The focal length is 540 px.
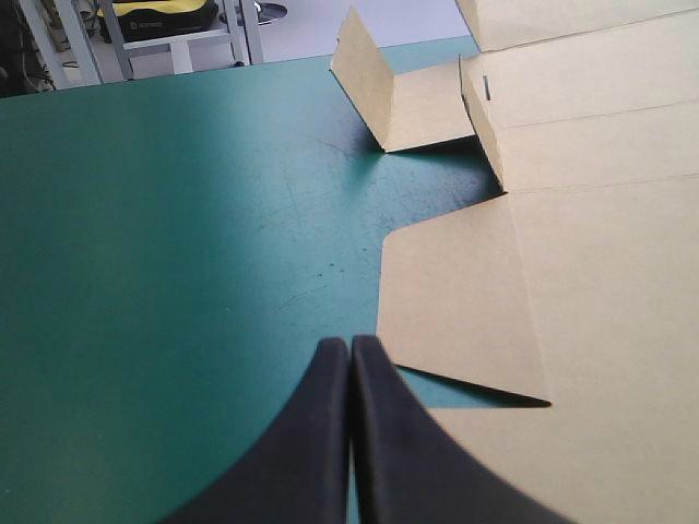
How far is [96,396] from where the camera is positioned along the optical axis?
32.6 cm

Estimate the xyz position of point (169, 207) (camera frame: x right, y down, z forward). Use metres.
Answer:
(-0.154, -0.024, 0.477)

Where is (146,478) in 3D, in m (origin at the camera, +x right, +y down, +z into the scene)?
(-0.103, 0.127, 0.284)

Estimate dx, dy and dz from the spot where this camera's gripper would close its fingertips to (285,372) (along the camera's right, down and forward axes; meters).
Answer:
(-0.038, 0.052, 0.208)

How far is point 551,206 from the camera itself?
0.432 meters

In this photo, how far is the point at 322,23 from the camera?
2.360 m

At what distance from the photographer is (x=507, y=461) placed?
0.274 metres

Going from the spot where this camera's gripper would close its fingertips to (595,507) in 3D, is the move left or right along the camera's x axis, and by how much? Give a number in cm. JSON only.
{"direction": "right", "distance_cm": 11.5}

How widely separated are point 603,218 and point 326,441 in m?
0.395

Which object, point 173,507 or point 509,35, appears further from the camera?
point 509,35

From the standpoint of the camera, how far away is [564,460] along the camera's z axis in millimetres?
273

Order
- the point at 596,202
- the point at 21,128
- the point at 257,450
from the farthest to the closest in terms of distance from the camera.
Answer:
the point at 21,128, the point at 596,202, the point at 257,450

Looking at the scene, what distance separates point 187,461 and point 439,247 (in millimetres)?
224

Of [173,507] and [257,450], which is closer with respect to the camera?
[257,450]

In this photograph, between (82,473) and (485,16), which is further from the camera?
(485,16)

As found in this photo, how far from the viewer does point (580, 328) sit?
1.105 feet

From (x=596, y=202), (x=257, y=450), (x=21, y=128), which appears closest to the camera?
(x=257, y=450)

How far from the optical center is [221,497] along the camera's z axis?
2.50 inches

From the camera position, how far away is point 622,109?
52.7cm

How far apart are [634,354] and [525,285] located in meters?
0.076

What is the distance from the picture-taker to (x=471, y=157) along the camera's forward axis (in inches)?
19.78

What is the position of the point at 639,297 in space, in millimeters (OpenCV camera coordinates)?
(191, 40, 353)

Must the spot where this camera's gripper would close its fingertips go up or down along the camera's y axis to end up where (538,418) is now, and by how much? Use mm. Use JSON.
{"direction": "down", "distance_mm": 67}

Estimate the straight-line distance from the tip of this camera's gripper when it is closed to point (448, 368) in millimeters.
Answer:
215

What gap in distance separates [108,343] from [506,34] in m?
0.532

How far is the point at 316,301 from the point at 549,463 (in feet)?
0.564

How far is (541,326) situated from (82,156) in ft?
1.555
